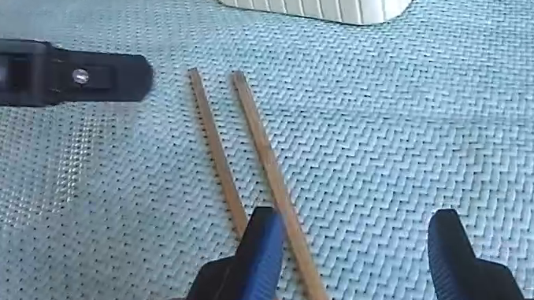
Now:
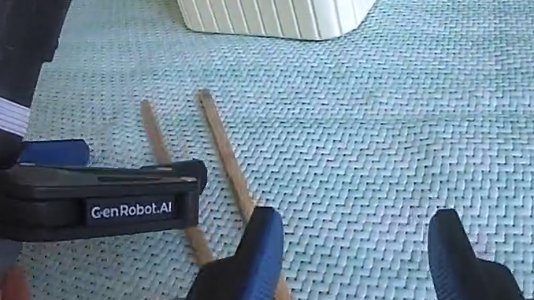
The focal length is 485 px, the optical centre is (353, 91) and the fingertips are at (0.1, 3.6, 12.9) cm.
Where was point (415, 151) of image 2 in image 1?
[464, 155]
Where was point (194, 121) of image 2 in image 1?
[226, 105]
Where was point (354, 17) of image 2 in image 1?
[399, 3]
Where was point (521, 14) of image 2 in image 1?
out of view
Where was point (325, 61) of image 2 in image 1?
[368, 49]
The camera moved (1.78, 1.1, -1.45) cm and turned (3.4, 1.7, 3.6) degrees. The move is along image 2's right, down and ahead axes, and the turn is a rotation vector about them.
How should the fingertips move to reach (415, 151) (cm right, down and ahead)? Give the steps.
Same point in image 1: (464, 155)
Lens distortion: small
With the camera's turn undone = (464, 155) rotated by (-3.4, -1.7, -3.6) degrees = (455, 177)
Disparity in x = 455 − 415 = 40 px
Pixels from centre = 455 − 353 = 102 px
Depth = (focal length × move right − pixels from centre × move ahead) ÷ disparity = (485 × 1.78 − 102 × (-1.45)) ÷ 40 = (863.3 − (-147.9)) ÷ 40 = 1011.2 ÷ 40 = 25.3 cm
Right of the camera = (x − centre x) × depth ÷ focal length = (415 − 353) × 25.3 ÷ 485 = 3.2 cm
Down from the camera = (y − centre y) × depth ÷ focal length = (151 − 91) × 25.3 ÷ 485 = 3.1 cm
Offset = (right, down, depth) − fingertips = (3.2, 3.1, 25.3) − (0.1, 3.6, 12.9) = (3.1, -0.5, 12.4) cm
Would the fingertips close on that exact spot? no
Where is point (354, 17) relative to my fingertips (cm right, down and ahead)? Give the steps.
Same point in image 1: (399, 3)
Lens distortion: small
With the camera's turn undone = (399, 3) rotated by (-3.4, -1.7, -3.6) degrees = (380, 30)
Disparity in x = 380 − 354 = 26 px
Pixels from centre = 380 − 353 = 27 px
Depth = (focal length × move right − pixels from centre × move ahead) ÷ disparity = (485 × 1.78 − 27 × (-1.45)) ÷ 26 = (863.3 − (-39.15)) ÷ 26 = 902.45 ÷ 26 = 34.7 cm
Right of the camera = (x − centre x) × depth ÷ focal length = (354 − 353) × 34.7 ÷ 485 = 0.1 cm
Down from the camera = (y − centre y) × depth ÷ focal length = (17 − 91) × 34.7 ÷ 485 = -5.3 cm
Offset = (right, down, depth) − fingertips = (0.1, -5.3, 34.7) − (0.1, 3.6, 12.9) = (0.0, -8.9, 21.8) cm
Would the fingertips close on that exact spot? no
